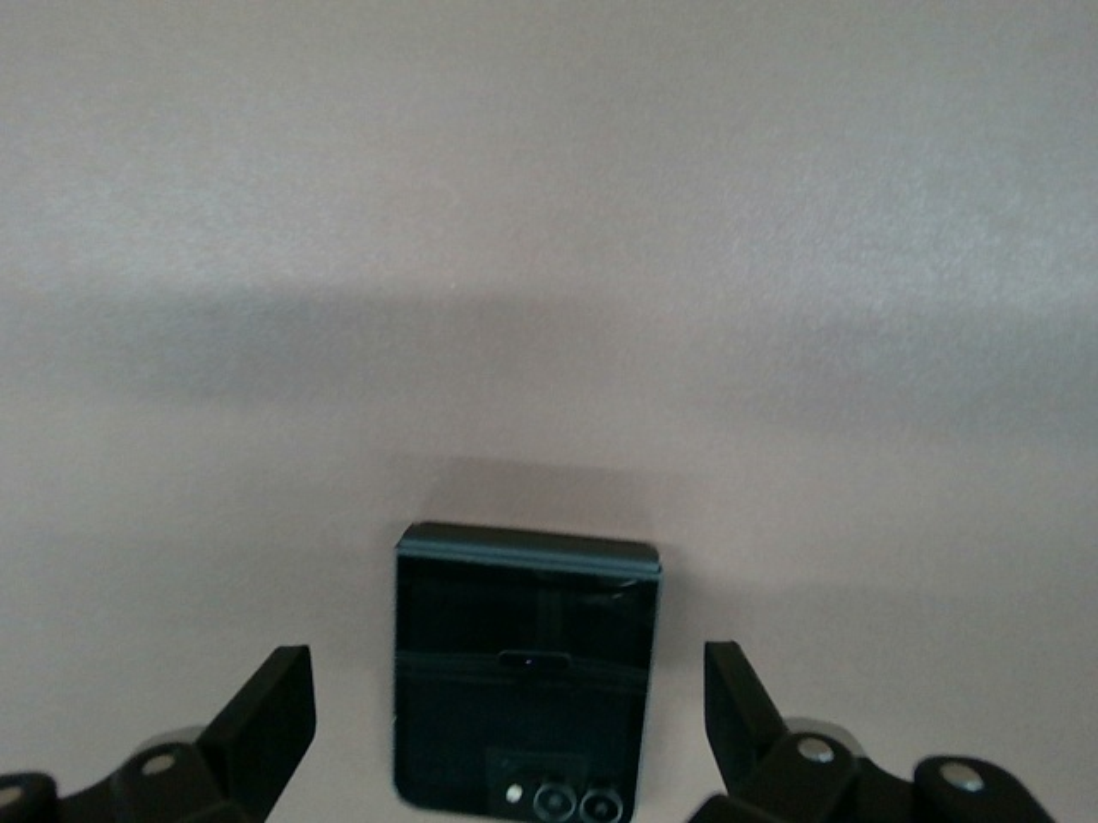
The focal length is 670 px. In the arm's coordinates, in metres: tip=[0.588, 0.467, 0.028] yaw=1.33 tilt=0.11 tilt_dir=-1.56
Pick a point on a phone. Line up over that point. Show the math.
Phone: pixel (527, 669)
Spot straight below the gripper: (517, 632)
Error right in the picture ≈ 0.003 m
Error up in the picture ≈ -0.011 m
Picture right, in the arm's axes = (cos(yaw), sin(yaw)) = (cos(1.33), sin(1.33)) = (0.238, 0.971)
Picture up, in the arm's axes = (-sin(yaw), cos(yaw)) = (-0.971, 0.238)
Move = error right × picture right + error up × picture up = 0.003 × (0.238, 0.971) + (-0.011) × (-0.971, 0.238) = (0.011, 0.000) m
Goal = tip + move = (0.588, 0.467) + (0.011, 0.000) = (0.599, 0.467) m
Length of the move = √(0.011² + 0.000²) = 0.011 m
Already lined up (within 0.02 m)? 0.011 < 0.02, so yes
